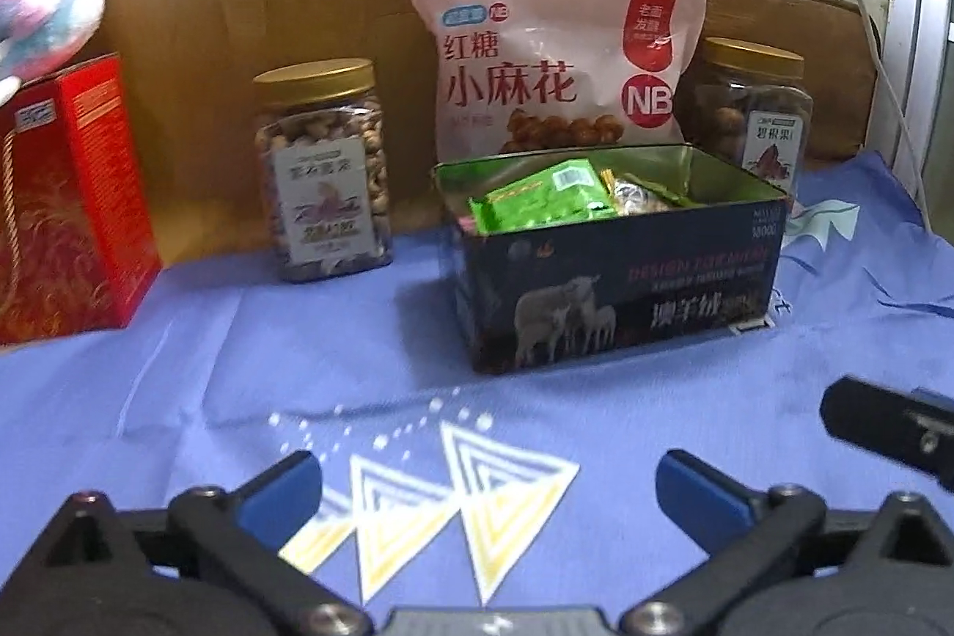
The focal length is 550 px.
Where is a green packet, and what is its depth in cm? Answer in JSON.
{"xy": [565, 194], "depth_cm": 30.7}
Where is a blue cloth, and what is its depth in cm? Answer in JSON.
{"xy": [452, 468], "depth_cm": 24.0}
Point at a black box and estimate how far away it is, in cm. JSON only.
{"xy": [537, 296], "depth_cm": 27.6}
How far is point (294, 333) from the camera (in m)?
0.33
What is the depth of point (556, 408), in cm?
26.4
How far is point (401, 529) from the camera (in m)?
0.21
